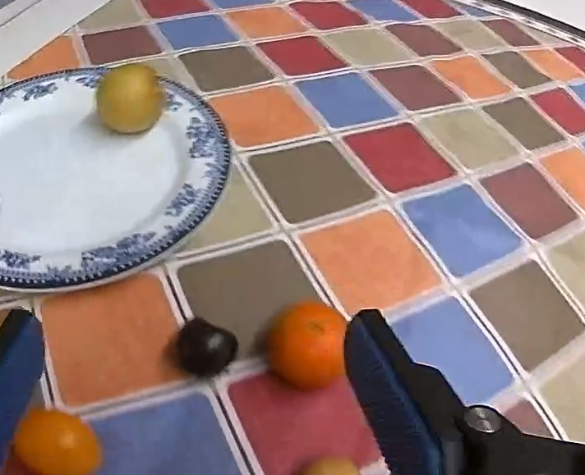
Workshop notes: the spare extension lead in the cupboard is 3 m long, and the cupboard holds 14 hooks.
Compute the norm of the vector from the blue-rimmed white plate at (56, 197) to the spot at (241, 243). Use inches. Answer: 4.8 inches
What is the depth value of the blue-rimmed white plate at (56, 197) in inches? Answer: 11.5 inches
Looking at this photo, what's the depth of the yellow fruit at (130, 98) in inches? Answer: 12.3 inches
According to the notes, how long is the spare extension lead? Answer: The spare extension lead is 3 m long.
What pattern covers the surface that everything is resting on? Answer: Multicoloured checked tiles
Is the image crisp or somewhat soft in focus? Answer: Somewhat soft and blurry
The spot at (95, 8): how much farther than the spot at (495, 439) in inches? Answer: 15.7 inches
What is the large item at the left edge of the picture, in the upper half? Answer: A white plate with a blue patterned rim
